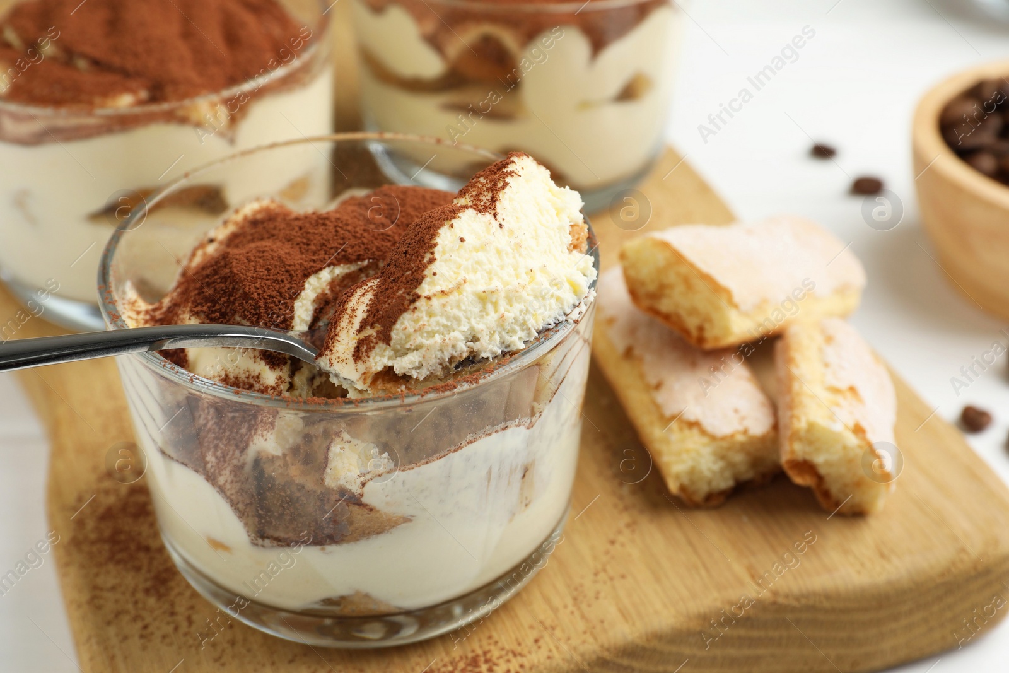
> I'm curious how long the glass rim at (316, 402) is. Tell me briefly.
Roughly 8.4 centimeters.
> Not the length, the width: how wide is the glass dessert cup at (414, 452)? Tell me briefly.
Probably around 9.5 centimeters.
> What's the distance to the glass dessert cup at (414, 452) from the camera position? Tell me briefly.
Looks like 25.2 centimeters.
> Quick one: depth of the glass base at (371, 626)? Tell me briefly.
The camera is 28.0 centimeters from the glass base at (371, 626).
